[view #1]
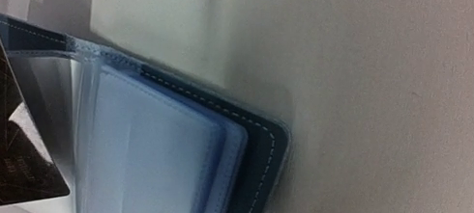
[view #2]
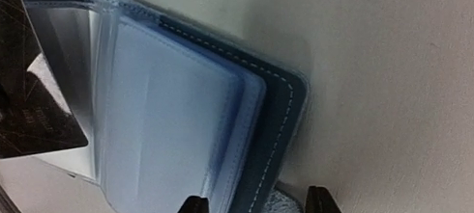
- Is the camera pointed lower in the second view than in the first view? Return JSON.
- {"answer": "yes"}
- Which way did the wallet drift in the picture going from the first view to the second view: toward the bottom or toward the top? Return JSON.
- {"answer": "toward the top"}
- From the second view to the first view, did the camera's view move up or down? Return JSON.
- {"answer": "up"}
